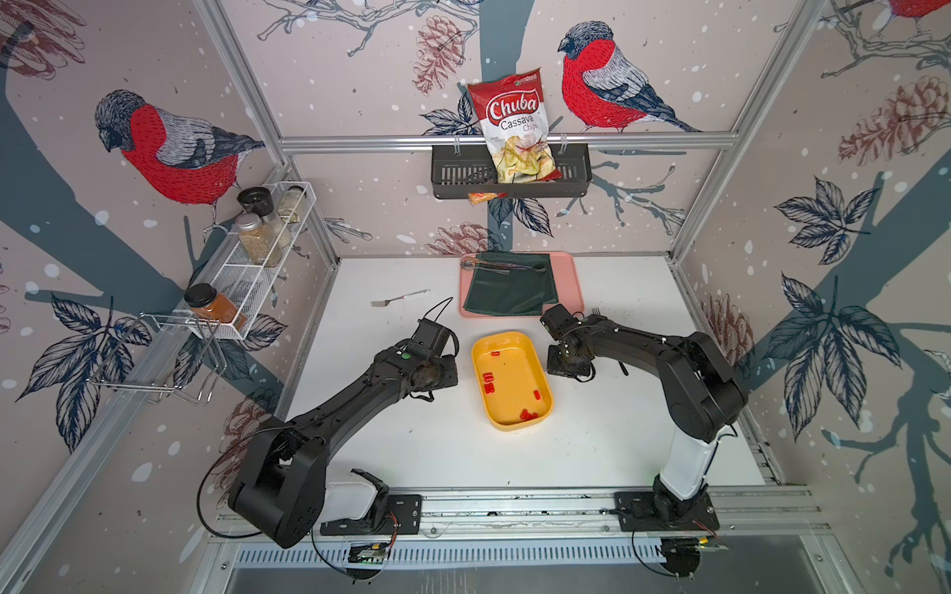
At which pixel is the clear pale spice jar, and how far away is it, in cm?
(289, 200), 86.8 cm
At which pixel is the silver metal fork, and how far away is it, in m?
(384, 303), 1.103 m
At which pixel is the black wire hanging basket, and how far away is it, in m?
(460, 174), 1.082 m
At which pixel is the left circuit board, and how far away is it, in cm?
(363, 553), 71.6 cm
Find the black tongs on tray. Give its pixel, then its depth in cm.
(468, 261), 121.3 cm
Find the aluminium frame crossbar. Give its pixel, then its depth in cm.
(288, 143), 94.3 cm
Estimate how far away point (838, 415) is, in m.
0.706
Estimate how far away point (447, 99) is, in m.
0.900
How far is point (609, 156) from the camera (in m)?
1.026
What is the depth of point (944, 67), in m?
0.532
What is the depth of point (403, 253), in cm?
126.9
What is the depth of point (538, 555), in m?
0.706
